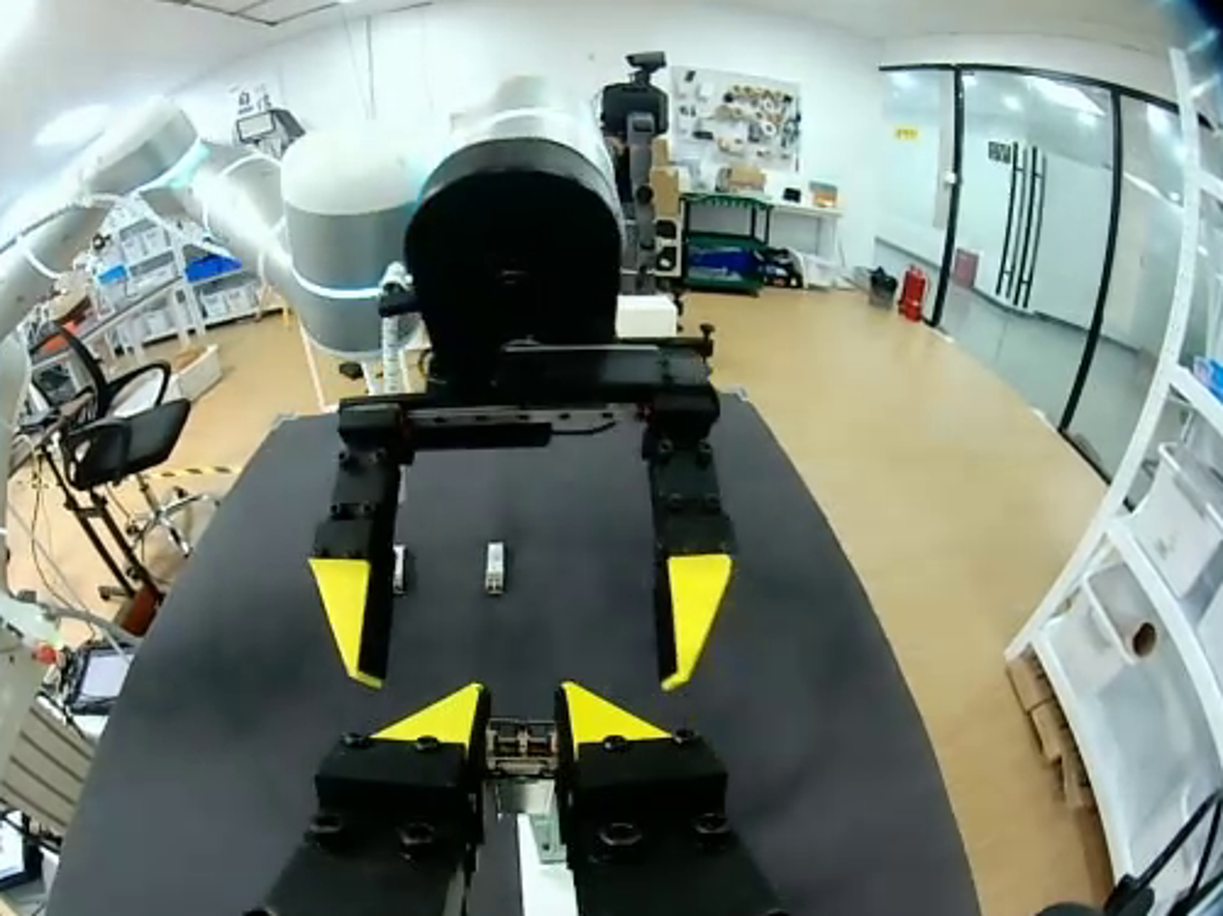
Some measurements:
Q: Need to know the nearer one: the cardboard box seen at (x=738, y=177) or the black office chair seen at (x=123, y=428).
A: black office chair
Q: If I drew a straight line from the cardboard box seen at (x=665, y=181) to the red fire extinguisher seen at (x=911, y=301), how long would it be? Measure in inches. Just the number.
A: 92.9
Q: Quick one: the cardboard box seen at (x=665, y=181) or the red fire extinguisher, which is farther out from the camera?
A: red fire extinguisher
